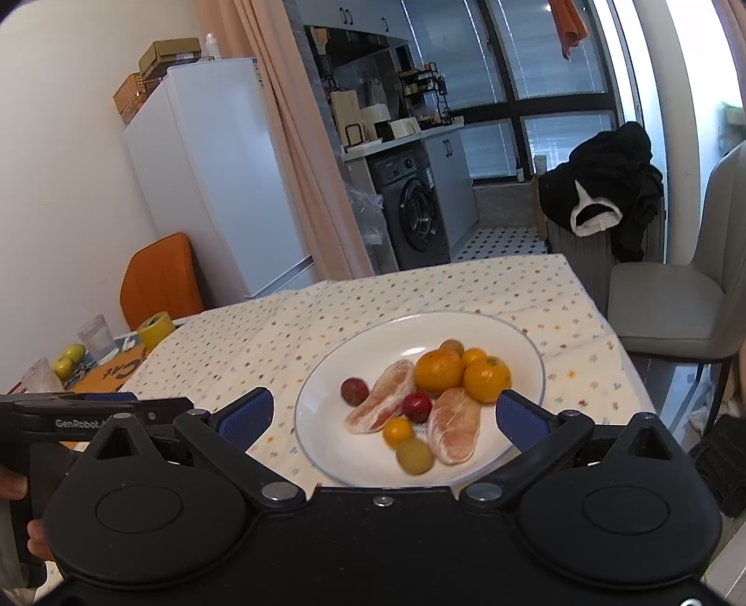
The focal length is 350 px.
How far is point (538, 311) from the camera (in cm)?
35.9
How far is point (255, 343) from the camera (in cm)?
47.3
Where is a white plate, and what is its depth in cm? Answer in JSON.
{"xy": [350, 459], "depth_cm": 25.3}
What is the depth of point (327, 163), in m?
1.272
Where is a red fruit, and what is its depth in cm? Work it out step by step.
Position in the image: (418, 407)
Edge pixels: (417, 392), (417, 422)
Span in pixels = 422 - 392 = 30 px
Actual span ≈ 2.4 cm
Distance = focal length × actual span / span in pixels = 350 × 2.4 / 30 = 28.0 cm
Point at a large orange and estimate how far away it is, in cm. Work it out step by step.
Position in the image: (438, 371)
Edge pixels: (415, 379), (462, 363)
Span in pixels = √((462 - 415)² + (379 - 363)²) = 50 px
Actual span ≈ 4.2 cm
Distance = focal length × actual span / span in pixels = 350 × 4.2 / 50 = 29.4 cm
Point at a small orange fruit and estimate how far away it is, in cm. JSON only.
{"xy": [488, 375], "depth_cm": 25.8}
